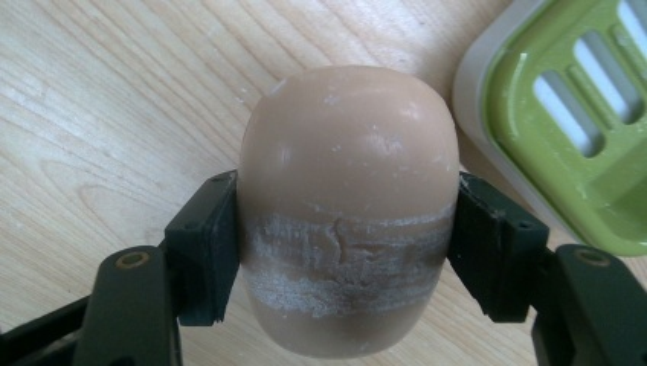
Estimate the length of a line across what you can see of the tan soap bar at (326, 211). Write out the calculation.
Actual size: about 5.0 cm
Edges: (240, 211), (453, 211)
Size in pixels = 453 - 240 = 213 px
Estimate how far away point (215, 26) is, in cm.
11.0
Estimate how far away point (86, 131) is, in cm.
12.0
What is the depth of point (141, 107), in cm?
11.8
